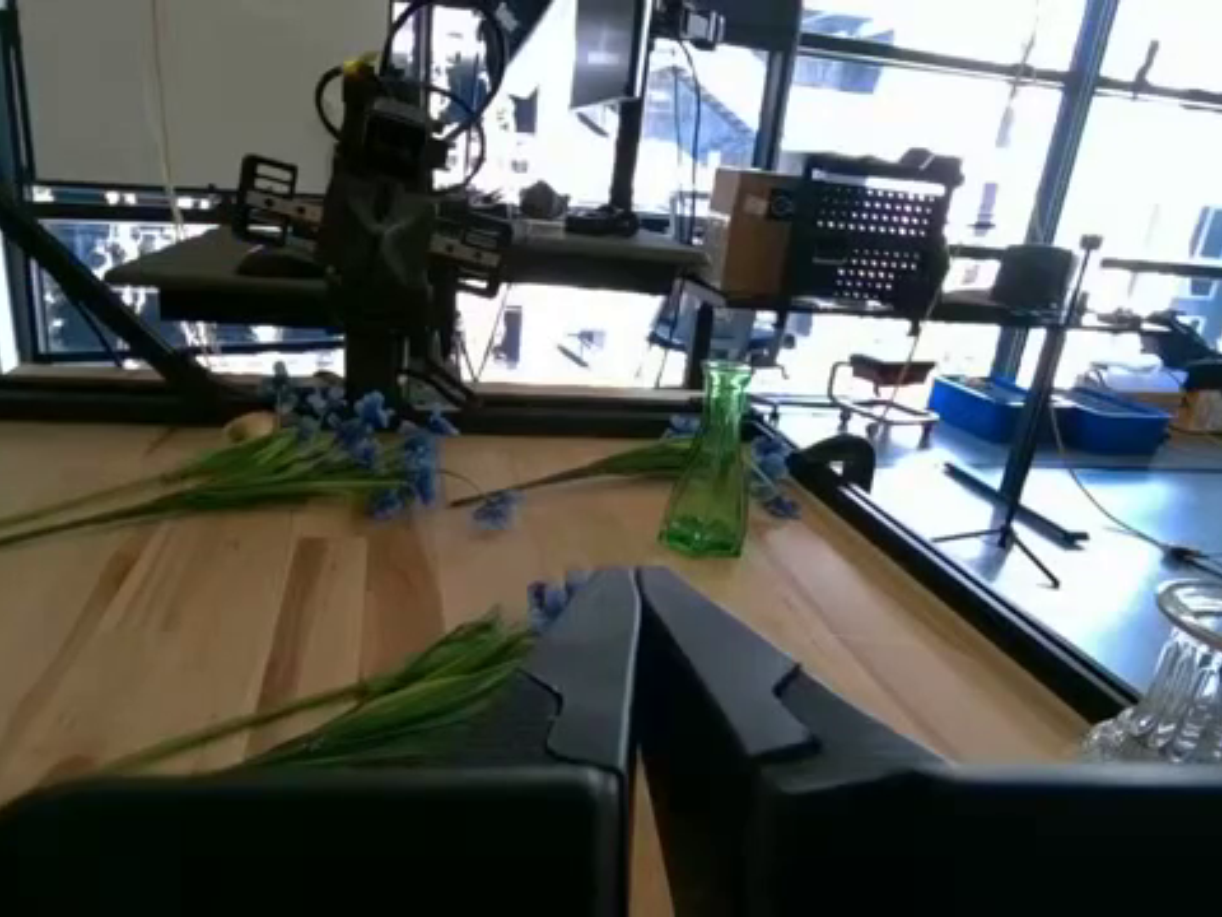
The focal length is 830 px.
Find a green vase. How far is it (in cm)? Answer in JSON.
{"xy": [703, 526], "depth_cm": 56.6}
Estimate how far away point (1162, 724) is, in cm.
26.5
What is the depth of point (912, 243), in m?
2.377
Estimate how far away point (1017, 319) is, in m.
2.675
